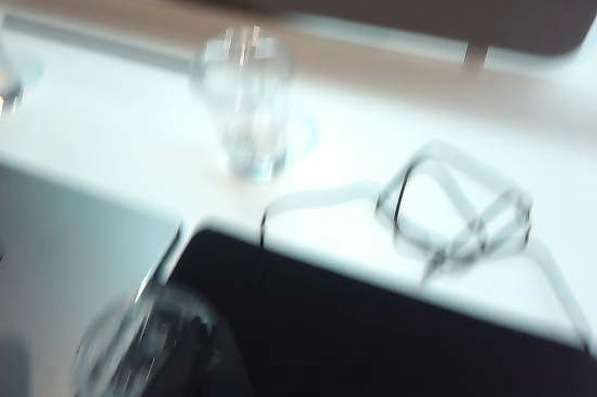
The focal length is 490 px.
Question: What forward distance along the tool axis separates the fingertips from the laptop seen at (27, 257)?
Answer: 28.4 cm

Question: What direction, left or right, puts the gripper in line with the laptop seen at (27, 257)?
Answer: left

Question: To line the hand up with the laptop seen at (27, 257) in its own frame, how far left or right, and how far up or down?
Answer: 21.9 cm to the left / 25.7 cm down

